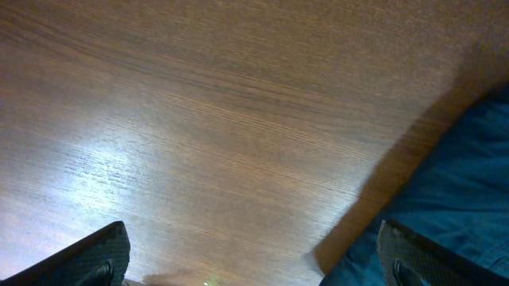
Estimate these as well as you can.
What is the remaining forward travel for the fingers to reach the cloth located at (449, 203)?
0.112 m or so.
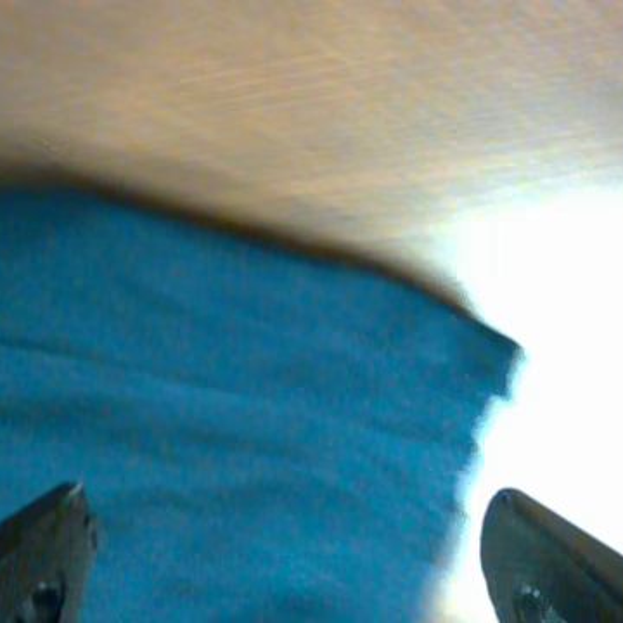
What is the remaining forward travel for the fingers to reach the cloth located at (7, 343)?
0.104 m or so.
